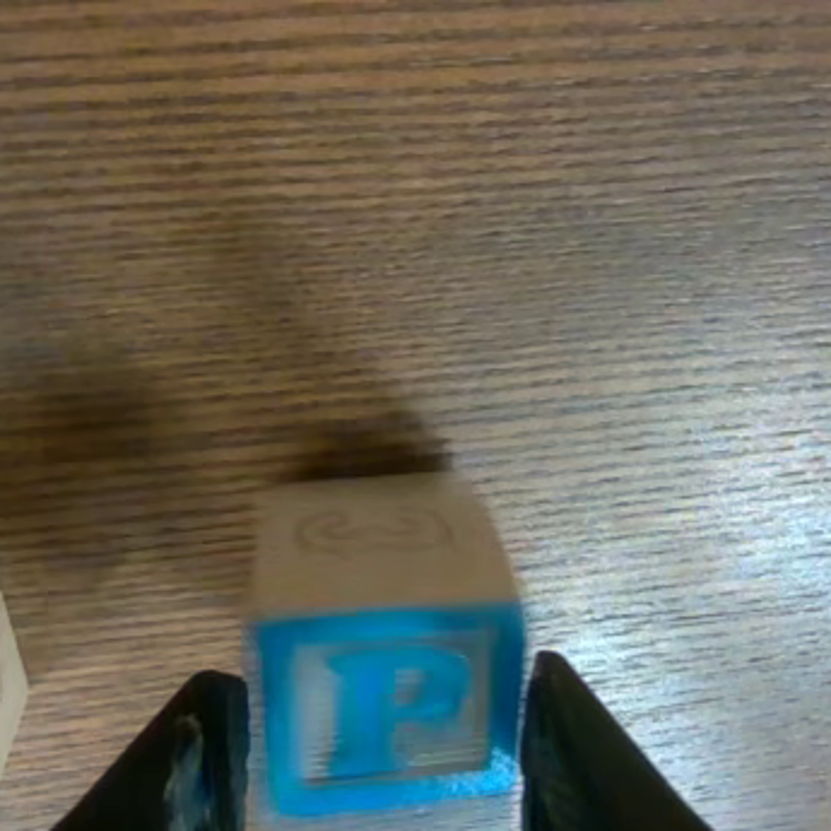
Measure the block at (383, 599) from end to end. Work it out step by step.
Real size ~ 4.2 cm
Edges: (371, 481), (405, 804)
Apparent size = sqrt((405 - 371)**2 + (804 - 481)**2) = 325 px
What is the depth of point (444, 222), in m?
0.102
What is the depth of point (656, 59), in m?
0.098
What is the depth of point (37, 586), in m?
0.113
